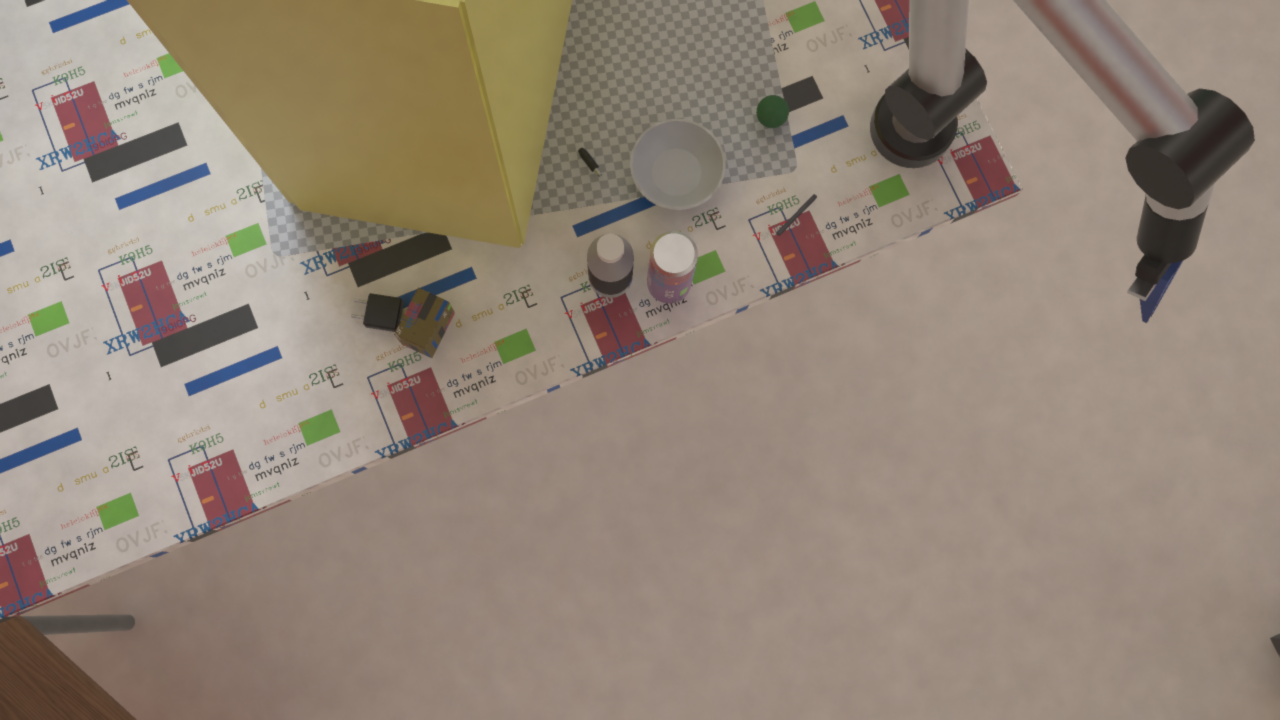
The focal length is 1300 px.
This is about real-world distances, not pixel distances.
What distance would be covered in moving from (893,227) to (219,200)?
816 mm

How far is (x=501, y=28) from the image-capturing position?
1.115 meters

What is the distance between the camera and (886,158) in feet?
5.194

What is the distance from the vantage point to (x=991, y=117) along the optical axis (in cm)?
243.8

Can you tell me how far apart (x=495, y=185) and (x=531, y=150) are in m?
0.155

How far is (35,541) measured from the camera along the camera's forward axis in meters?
1.482

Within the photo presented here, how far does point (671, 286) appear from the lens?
1462 mm

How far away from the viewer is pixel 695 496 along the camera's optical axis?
2.294 m

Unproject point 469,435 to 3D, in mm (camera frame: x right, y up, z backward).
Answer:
(-304, -134, -2306)

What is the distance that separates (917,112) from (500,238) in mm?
500

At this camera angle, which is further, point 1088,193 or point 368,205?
point 1088,193

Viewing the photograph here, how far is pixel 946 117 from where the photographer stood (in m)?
1.447

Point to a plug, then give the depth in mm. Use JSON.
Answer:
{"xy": [381, 312], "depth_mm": 1522}

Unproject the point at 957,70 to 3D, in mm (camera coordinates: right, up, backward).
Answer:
(344, 314, -1405)

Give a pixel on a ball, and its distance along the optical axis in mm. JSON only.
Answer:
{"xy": [772, 111], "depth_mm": 1557}

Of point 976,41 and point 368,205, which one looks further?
point 976,41

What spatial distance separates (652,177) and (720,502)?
0.870 m

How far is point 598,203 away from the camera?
5.152 ft

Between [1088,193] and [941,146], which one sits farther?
[1088,193]
